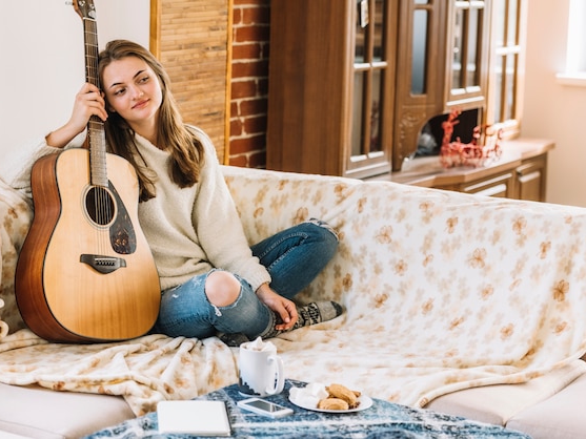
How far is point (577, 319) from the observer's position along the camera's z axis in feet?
8.36

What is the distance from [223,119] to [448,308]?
130cm

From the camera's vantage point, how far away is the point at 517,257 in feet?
8.76

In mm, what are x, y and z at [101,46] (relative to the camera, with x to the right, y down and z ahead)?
(-591, -534, 3247)

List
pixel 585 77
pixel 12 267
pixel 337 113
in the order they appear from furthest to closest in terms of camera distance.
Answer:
1. pixel 585 77
2. pixel 337 113
3. pixel 12 267

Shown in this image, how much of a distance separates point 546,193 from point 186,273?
301 centimetres

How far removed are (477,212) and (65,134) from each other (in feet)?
3.53

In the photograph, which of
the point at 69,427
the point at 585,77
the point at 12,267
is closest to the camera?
the point at 69,427

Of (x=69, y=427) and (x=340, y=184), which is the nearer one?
(x=69, y=427)

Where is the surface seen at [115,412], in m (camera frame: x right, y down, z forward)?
(-0.37, 0.40, 2.16)

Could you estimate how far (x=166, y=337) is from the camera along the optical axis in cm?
266

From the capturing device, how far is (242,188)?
3102 mm

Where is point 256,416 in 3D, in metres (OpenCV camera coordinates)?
(-0.07, 0.36, 1.91)

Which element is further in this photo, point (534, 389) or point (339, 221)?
point (339, 221)

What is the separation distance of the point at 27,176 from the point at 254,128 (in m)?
1.43

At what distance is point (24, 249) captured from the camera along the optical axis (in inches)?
99.2

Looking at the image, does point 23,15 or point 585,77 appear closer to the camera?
point 23,15

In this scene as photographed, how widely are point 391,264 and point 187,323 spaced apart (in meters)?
0.60

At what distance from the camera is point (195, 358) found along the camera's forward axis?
250cm

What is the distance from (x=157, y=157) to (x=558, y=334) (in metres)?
1.13

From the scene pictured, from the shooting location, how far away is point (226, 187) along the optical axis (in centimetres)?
299

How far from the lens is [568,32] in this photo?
17.0ft

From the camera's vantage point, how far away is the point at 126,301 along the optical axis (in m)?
2.58
